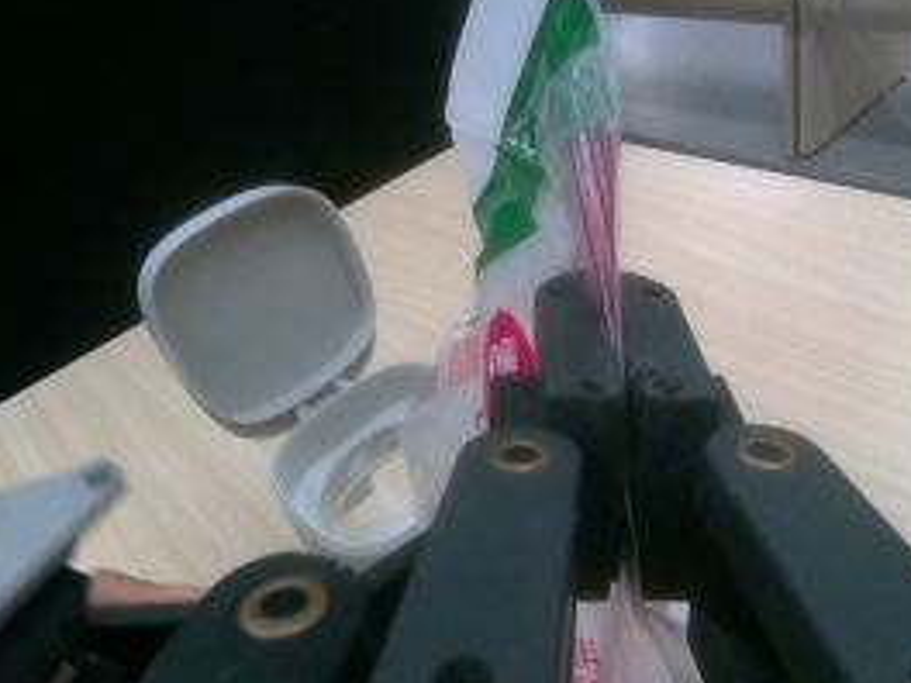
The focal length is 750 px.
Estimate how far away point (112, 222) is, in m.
0.675
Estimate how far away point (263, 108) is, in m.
0.734
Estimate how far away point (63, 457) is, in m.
0.445
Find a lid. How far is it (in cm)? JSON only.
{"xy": [257, 301], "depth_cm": 25.6}
